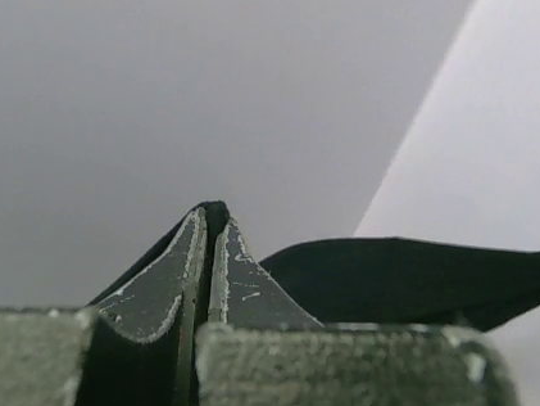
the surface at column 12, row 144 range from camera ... 22 in
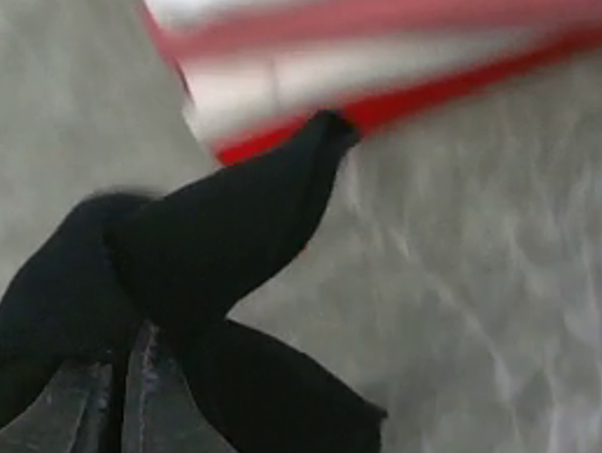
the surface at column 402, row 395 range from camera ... 16 in
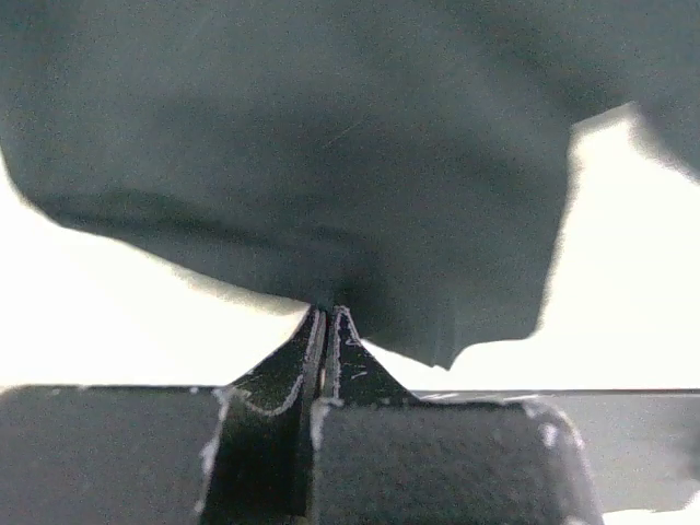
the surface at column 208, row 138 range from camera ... 6 in
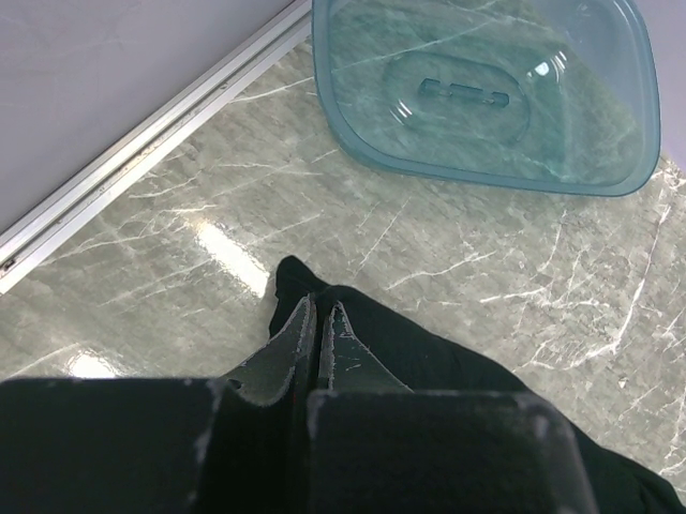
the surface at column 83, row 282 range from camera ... 13 in
